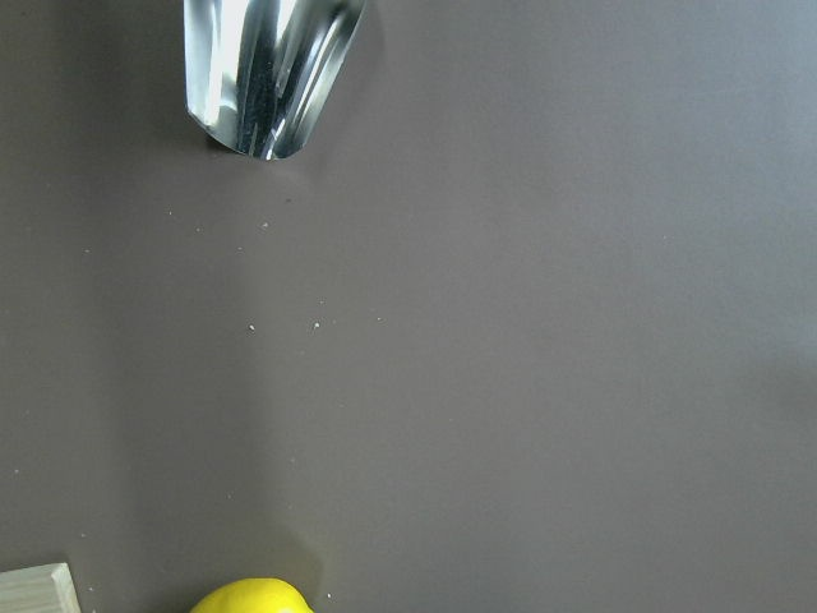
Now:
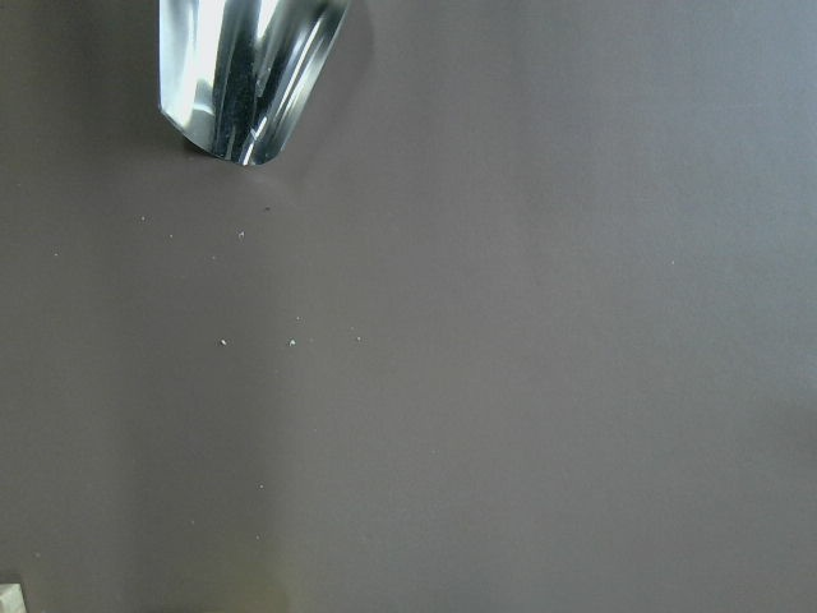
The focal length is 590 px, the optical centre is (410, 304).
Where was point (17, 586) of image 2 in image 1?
[65, 565]
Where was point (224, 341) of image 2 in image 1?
[252, 326]
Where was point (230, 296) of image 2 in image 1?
[257, 284]
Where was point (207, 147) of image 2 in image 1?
[231, 144]
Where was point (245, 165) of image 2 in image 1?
[268, 160]
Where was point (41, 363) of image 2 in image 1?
[78, 354]
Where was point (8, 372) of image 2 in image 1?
[46, 364]
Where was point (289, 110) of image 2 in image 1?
[309, 107]
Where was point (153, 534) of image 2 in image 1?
[193, 509]
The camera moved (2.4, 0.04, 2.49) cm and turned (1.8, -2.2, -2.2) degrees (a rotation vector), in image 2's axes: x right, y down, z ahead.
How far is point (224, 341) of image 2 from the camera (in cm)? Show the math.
Match in image 1: (252, 326)
Lens distortion: small
Corrected for the turn = (252, 326) rotated by (-1.8, 2.2, 2.2) degrees = (275, 339)
Disparity in x = 275 - 224 = 51 px
Pixels from centre = 275 - 410 = -135 px
Depth = (focal length · move right - pixels from centre · move ahead) / disparity = (590 · 2.4 - (-135) · 2.49) / 51 = (1416 - (-336.15)) / 51 = 1752.15 / 51 = 34.4 cm
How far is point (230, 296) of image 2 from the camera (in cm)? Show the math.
Match in image 1: (257, 284)
Lens distortion: small
Corrected for the turn = (257, 284) rotated by (-1.8, 2.2, 2.2) degrees = (282, 297)
Disparity in x = 282 - 230 = 52 px
Pixels from centre = 282 - 410 = -128 px
Depth = (focal length · move right - pixels from centre · move ahead) / disparity = (590 · 2.4 - (-128) · 2.49) / 52 = (1416 - (-318.72)) / 52 = 1734.72 / 52 = 33.4 cm
